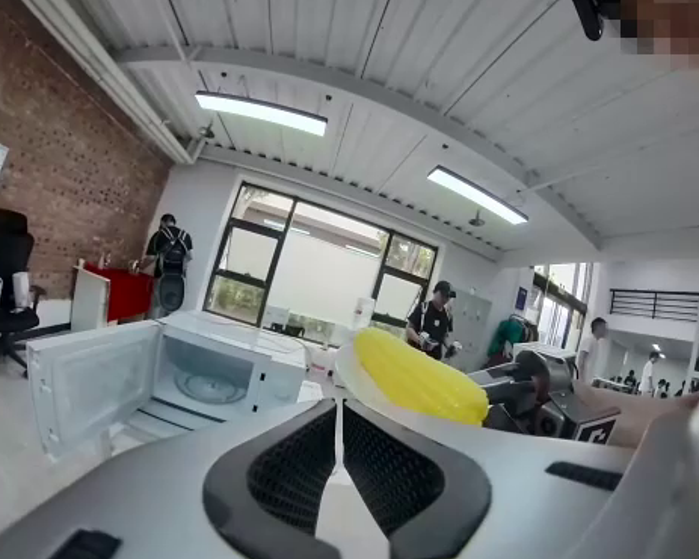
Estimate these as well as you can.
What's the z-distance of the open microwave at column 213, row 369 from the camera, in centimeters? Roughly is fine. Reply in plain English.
The depth of the open microwave at column 213, row 369 is 74 centimeters.
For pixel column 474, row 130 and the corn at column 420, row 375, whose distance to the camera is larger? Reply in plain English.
Between the corn at column 420, row 375 and pixel column 474, row 130, the one that lies farther from the camera is pixel column 474, row 130.
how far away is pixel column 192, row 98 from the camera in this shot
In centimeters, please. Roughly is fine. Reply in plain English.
Looking through the camera, pixel column 192, row 98 is about 194 centimeters away.
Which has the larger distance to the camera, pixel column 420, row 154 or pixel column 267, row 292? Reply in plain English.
In terms of distance to the camera, between pixel column 420, row 154 and pixel column 267, row 292 the larger belongs to pixel column 267, row 292.
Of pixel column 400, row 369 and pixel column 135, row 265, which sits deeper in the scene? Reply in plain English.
Of pixel column 400, row 369 and pixel column 135, row 265, the more remote from the camera is pixel column 135, row 265.
